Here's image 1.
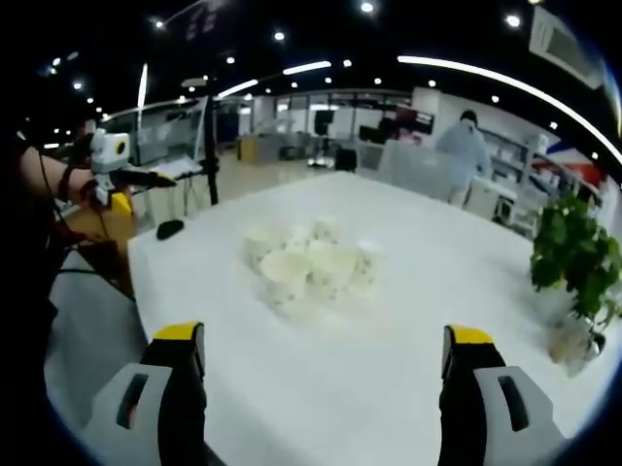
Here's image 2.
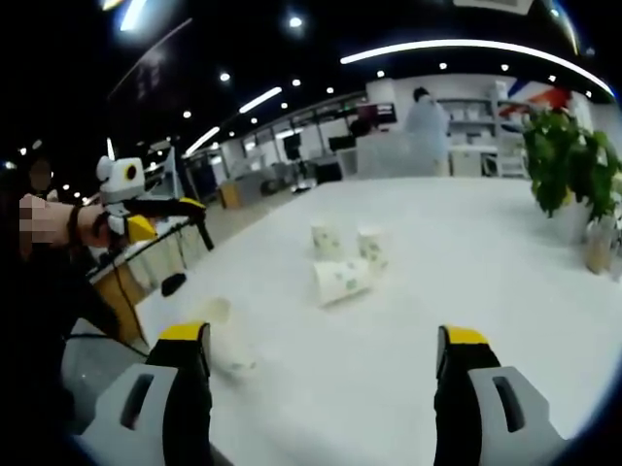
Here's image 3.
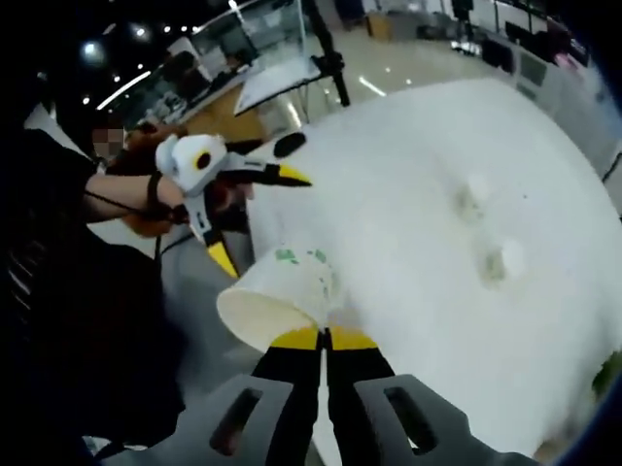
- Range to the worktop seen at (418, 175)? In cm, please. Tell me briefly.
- Somewhere near 37.6 cm.
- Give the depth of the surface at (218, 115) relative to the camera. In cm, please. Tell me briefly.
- 137.0 cm or so.
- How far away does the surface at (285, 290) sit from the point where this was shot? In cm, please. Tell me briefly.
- About 9.8 cm from the camera.
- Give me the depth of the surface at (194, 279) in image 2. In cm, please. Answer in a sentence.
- It's about 49.6 cm away.
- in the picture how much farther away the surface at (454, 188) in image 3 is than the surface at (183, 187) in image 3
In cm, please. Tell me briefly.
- 13.0 cm behind.
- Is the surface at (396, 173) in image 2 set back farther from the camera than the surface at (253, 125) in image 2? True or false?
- False.
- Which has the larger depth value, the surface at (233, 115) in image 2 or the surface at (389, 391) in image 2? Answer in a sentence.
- That would be the surface at (233, 115) in image 2.
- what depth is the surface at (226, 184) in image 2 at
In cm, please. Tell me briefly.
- Somewhere near 485.0 cm.
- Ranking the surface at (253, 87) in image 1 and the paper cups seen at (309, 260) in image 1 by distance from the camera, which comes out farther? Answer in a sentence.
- I'd go with the surface at (253, 87) in image 1.
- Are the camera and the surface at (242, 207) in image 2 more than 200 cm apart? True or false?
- True.
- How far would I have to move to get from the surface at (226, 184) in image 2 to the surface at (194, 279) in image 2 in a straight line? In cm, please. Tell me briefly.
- roughly 504.4 cm
